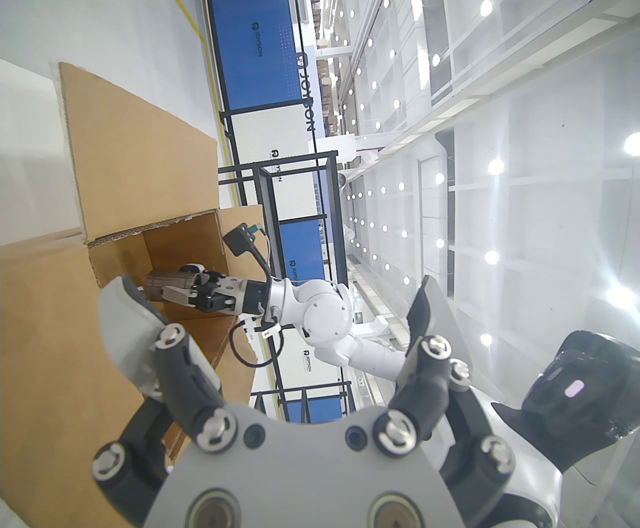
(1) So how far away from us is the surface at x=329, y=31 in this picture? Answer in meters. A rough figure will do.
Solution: 6.2 m
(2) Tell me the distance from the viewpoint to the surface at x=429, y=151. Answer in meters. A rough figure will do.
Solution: 5.2 m
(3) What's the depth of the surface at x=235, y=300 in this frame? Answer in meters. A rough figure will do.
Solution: 0.4 m
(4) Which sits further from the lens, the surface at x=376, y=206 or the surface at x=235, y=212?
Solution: The surface at x=376, y=206
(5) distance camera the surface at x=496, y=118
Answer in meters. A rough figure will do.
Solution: 3.7 m
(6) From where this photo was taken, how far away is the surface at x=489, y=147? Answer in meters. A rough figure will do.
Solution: 3.9 m
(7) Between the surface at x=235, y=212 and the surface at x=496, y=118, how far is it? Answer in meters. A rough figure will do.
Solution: 5.2 m
